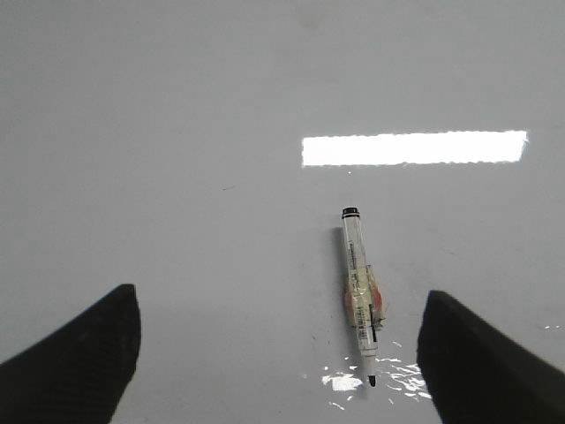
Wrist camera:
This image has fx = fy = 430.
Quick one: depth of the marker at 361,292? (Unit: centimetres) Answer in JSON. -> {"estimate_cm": 34.5}
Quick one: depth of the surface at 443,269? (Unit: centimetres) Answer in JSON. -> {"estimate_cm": 37.6}
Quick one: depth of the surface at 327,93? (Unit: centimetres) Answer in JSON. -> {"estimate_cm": 43.4}
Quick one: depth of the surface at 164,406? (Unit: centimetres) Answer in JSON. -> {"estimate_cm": 34.0}
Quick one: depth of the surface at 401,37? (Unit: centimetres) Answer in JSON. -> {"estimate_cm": 45.5}
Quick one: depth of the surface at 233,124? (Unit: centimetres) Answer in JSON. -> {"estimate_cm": 42.1}
